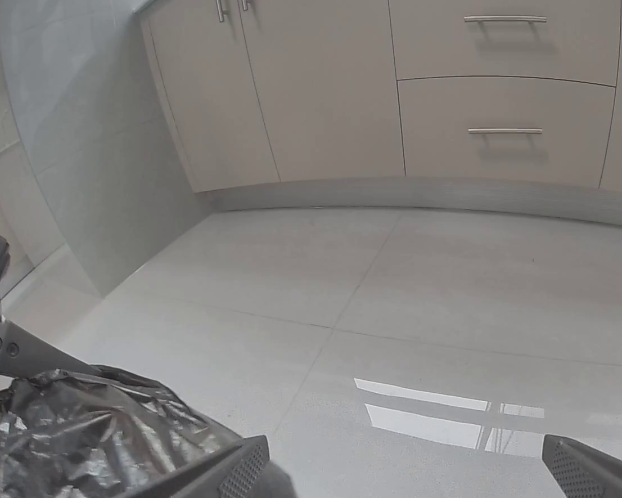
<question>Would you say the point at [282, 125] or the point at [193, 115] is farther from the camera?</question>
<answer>point at [193, 115]</answer>
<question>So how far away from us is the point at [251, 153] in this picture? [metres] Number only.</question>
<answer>0.883</answer>
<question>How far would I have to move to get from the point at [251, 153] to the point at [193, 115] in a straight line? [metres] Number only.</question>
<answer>0.253</answer>
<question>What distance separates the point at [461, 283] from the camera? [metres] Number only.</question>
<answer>0.459</answer>
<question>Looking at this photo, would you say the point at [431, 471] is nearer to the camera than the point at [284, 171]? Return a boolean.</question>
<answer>True</answer>
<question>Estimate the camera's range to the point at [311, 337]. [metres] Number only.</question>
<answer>0.458</answer>
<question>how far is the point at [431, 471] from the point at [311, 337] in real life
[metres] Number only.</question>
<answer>0.273</answer>
